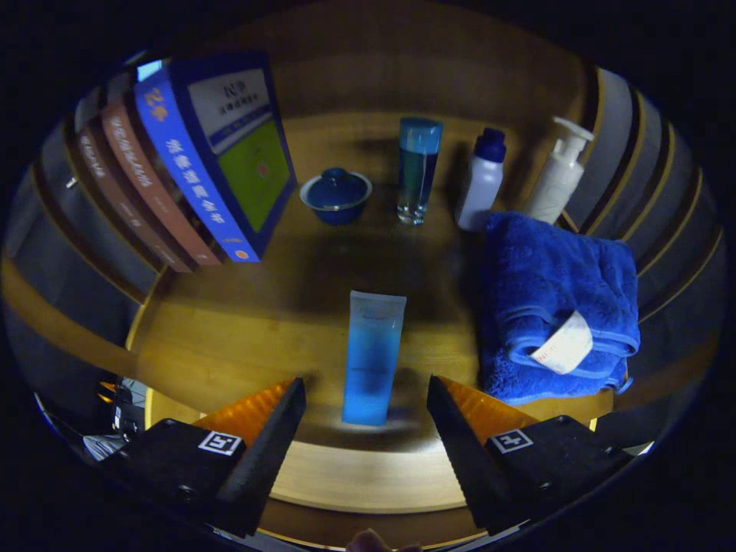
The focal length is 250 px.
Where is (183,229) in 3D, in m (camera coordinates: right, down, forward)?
(-0.184, -0.056, 0.198)

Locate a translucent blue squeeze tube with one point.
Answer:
(371, 359)

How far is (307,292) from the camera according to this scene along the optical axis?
23.0 cm

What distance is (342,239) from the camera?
10.49 inches

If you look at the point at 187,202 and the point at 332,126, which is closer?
the point at 187,202

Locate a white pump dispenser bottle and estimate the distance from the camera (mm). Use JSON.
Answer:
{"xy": [560, 172], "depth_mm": 176}

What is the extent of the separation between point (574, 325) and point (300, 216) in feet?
0.991

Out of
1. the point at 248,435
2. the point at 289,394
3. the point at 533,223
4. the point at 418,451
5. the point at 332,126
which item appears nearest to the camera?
the point at 248,435

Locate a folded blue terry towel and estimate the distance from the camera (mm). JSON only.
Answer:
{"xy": [553, 299], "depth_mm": 134}

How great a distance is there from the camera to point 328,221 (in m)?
0.266

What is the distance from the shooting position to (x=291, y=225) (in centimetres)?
28.4

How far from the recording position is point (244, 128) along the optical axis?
17.4 cm

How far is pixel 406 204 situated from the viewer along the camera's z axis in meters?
0.254

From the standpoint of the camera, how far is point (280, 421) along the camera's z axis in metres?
0.092

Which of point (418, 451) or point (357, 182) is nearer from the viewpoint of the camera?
point (418, 451)

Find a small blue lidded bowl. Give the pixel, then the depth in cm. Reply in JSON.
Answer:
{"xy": [335, 195], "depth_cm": 23.4}

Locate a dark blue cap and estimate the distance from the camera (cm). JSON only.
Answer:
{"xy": [491, 146], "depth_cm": 17.6}

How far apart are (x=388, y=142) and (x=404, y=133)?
104 mm

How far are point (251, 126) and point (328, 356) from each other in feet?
0.842

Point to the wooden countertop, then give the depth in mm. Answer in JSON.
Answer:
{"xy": [239, 337], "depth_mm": 201}

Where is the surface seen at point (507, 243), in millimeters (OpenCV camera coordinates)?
(102, -29, 164)

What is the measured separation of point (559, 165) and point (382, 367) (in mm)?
271

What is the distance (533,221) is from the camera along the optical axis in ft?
0.564
